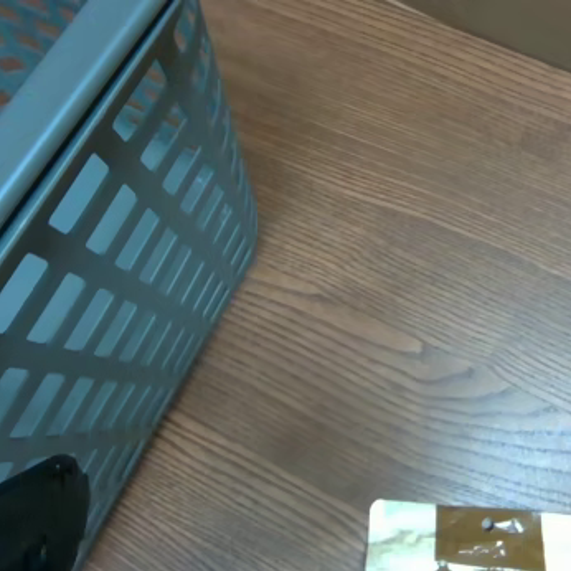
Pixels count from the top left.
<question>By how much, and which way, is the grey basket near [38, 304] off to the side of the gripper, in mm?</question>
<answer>The lateral shift required before the jaws line up with the grey basket near [38, 304] is 101 mm left.</answer>
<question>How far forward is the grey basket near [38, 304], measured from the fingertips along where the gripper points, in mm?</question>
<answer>In the gripper's forward direction, the gap from the tips to the grey basket near [38, 304] measures 77 mm.</answer>
